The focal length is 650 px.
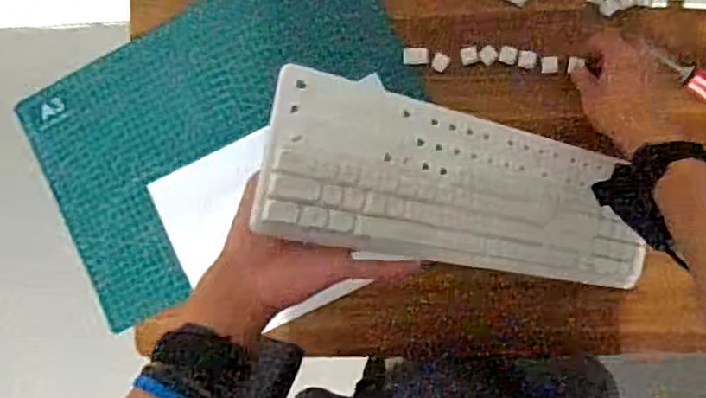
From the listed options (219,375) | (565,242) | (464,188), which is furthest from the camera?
(565,242)

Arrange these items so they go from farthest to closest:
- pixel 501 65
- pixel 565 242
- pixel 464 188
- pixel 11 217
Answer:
1. pixel 11 217
2. pixel 501 65
3. pixel 565 242
4. pixel 464 188

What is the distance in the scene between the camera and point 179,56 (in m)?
0.769

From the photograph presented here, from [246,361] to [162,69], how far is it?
1.447ft

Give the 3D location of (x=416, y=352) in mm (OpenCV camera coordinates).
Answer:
(64, 152, 657)

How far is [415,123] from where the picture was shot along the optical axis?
53.2 centimetres

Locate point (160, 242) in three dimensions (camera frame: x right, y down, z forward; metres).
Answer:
(-0.224, 0.050, 0.784)

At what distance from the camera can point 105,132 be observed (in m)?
0.780

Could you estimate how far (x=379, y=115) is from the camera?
1.686ft

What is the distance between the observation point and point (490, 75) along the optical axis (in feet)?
2.328

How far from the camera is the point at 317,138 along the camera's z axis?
1.619 feet

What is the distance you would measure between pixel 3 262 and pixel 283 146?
6.029 feet

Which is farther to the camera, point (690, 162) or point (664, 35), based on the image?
point (664, 35)

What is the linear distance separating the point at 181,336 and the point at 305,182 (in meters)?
0.138

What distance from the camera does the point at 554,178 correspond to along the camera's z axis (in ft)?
2.003

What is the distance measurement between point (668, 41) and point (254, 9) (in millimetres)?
464

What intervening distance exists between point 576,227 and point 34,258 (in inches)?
73.72

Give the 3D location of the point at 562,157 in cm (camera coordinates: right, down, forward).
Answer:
(20.1, -4.0, 61.1)

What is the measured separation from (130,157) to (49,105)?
11.5 centimetres

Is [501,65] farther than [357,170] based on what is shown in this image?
Yes

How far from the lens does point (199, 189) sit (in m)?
0.771

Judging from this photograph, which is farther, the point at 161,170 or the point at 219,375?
the point at 161,170

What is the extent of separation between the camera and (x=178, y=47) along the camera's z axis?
768 mm
